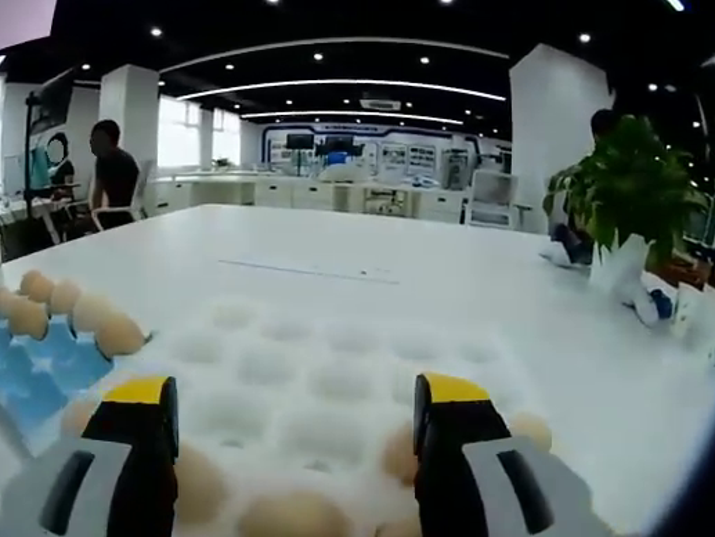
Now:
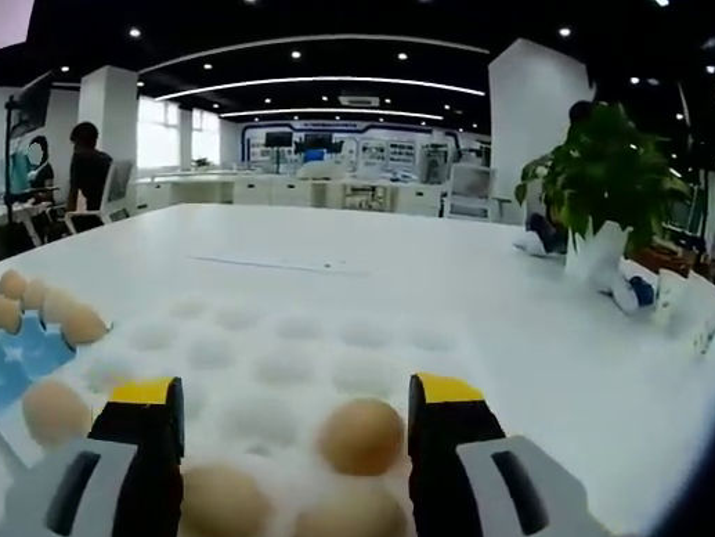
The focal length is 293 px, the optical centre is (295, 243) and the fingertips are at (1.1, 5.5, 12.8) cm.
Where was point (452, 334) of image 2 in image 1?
[495, 345]
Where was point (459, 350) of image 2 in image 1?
[502, 362]
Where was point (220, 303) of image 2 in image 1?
[257, 310]
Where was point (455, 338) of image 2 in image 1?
[498, 350]
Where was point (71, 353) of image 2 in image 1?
[108, 365]
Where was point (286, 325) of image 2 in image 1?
[326, 335]
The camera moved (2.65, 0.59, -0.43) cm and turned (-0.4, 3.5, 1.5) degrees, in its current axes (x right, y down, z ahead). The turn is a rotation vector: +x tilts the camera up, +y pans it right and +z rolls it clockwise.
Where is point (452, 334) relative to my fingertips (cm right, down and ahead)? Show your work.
Match in image 1: (495, 345)
Lens distortion: too large to triangulate
Estimated depth ~ 21.5 cm
Right of the camera ~ 13.4 cm
Down from the camera ~ 7.7 cm
From the fingertips = (right, down, depth) - fingertips = (13.4, 7.7, 21.5) - (1.1, 5.5, 12.8) = (12.3, 2.2, 8.7) cm
Between the fingers? no
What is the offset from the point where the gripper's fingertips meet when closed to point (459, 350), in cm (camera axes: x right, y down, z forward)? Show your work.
Match in image 1: (502, 362)
Lens distortion: too large to triangulate
Estimated depth ~ 19.2 cm
Right of the camera ~ 12.9 cm
Down from the camera ~ 8.4 cm
From the fingertips = (right, down, depth) - fingertips = (12.9, 8.4, 19.2) - (1.1, 5.5, 12.8) = (11.8, 2.9, 6.4) cm
Between the fingers? no
